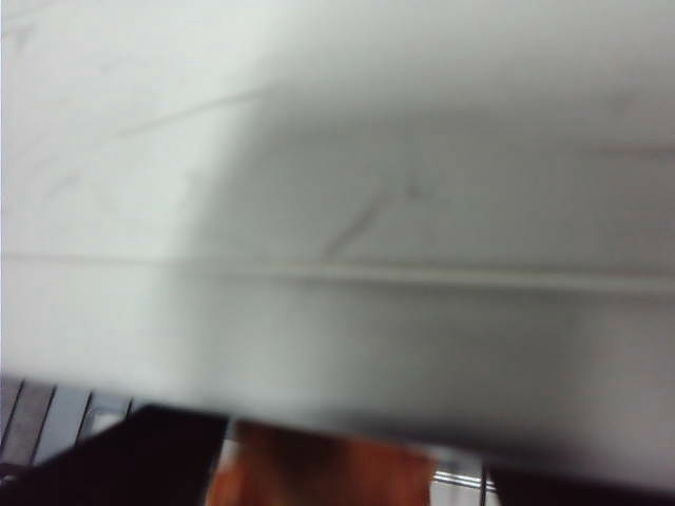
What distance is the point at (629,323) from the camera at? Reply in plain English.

The estimated depth of the point at (629,323) from the camera is 85 mm.

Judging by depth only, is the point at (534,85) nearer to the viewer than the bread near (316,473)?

yes

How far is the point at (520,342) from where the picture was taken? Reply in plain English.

The range from the camera to the point at (520,342) is 84 mm.

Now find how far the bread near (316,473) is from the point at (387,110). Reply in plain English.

The bread near (316,473) lies at a distance from the point at (387,110) of about 105 mm.

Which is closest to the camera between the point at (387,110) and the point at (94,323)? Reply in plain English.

Looking at the point at (387,110) and the point at (94,323), the camera sits closer to the point at (94,323).

